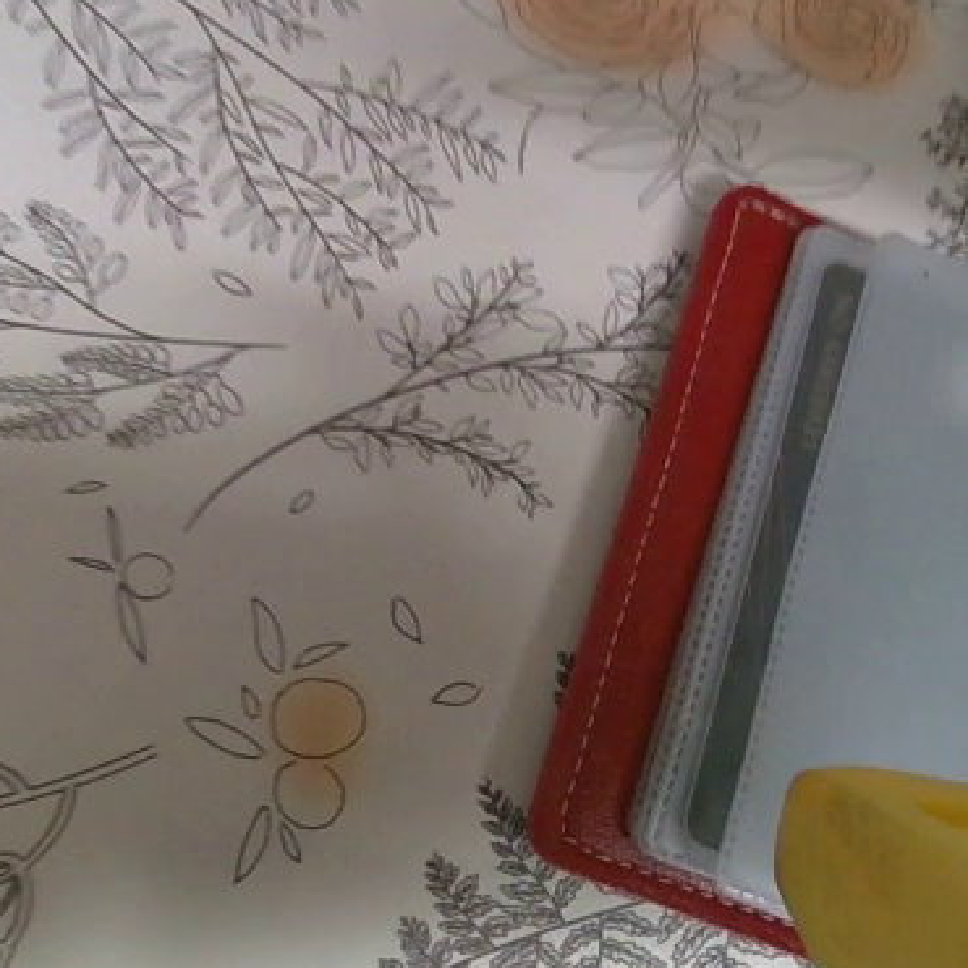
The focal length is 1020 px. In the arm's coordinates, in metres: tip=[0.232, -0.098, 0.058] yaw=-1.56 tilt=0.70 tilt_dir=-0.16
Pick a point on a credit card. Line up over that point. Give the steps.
Credit card: at (843, 283)
Going straight down, the gripper lands at: (302, 768)
Gap right in the image ≈ 0.086 m
Gap up in the image ≈ 0.071 m
Image right, in the arm's axes = (cos(yaw), sin(yaw)) = (cos(-1.56), sin(-1.56)) = (0.011, -1.000)
Image up, in the arm's axes = (-sin(yaw), cos(yaw)) = (1.000, 0.011)
Move = gap right × image right + gap up × image up = 0.086 × (0.011, -1.000) + 0.071 × (1.000, 0.011) = (0.072, -0.085) m
Goal = tip + move = (0.232, -0.098) + (0.072, -0.085) = (0.304, -0.183) m
Distance to move = √(0.072² + (-0.085)²) = 0.111 m
Lined up to begin with (within 0.02 m)? 0.111 ≥ 0.02, so no
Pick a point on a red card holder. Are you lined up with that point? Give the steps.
Red card holder: at (623, 663)
Going straight down, the gripper lands at: (302, 768)
Gap right in the image ≈ 0.045 m
Gap up in the image ≈ 0.014 m
Image right, in the arm's axes = (cos(yaw), sin(yaw)) = (cos(-1.56), sin(-1.56)) = (0.011, -1.000)
Image up, in the arm's axes = (-sin(yaw), cos(yaw)) = (1.000, 0.011)
Move = gap right × image right + gap up × image up = 0.045 × (0.011, -1.000) + 0.014 × (1.000, 0.011) = (0.014, -0.045) m
Goal = tip + move = (0.232, -0.098) + (0.014, -0.045) = (0.246, -0.143) m
Distance to move = √(0.014² + (-0.045)²) = 0.047 m
Lined up (within 0.02 m)? 0.047 ≥ 0.02, so no
